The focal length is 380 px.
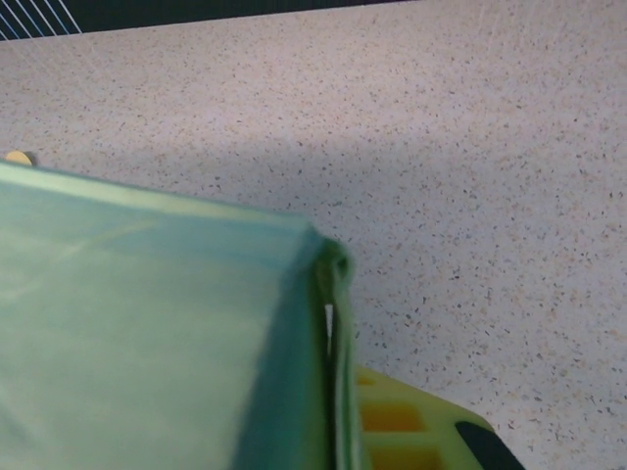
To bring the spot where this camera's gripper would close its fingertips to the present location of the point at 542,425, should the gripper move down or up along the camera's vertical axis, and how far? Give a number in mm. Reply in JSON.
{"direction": "down", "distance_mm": 66}

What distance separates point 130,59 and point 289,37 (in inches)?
7.46

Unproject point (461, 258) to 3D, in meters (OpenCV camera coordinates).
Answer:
(0.101, 0.013, 0.262)

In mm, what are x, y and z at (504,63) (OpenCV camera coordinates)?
(178, -166, 358)

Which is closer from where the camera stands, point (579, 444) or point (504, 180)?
point (579, 444)

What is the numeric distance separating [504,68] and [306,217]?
0.241m

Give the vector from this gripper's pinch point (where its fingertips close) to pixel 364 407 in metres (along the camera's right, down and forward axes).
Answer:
(0.008, -0.003, -0.022)

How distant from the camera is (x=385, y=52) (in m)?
0.390

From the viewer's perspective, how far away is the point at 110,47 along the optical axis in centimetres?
46.7

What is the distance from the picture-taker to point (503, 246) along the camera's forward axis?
0.262 metres

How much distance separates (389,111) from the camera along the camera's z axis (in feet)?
1.130

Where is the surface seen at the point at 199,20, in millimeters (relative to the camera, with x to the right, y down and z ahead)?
(-143, -270, 469)

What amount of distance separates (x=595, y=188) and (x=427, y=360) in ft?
0.592

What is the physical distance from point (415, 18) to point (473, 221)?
267 millimetres

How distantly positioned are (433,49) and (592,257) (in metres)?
0.250

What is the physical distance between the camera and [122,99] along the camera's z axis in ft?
1.340

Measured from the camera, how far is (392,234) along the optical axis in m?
0.278

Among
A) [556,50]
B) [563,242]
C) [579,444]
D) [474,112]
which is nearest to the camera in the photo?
[579,444]

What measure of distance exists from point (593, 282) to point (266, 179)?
9.61 inches

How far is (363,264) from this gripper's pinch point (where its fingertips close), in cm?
18.0

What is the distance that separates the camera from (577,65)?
34.4cm

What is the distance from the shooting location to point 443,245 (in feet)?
0.882

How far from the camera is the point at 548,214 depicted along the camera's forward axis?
0.270 meters

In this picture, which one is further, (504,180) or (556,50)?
(556,50)

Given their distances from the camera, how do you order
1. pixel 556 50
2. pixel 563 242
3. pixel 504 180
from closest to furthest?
pixel 563 242 → pixel 504 180 → pixel 556 50

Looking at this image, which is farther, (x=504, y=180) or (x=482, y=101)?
(x=482, y=101)

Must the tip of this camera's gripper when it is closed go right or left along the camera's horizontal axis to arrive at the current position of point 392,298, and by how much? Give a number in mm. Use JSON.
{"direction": "right", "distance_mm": 50}
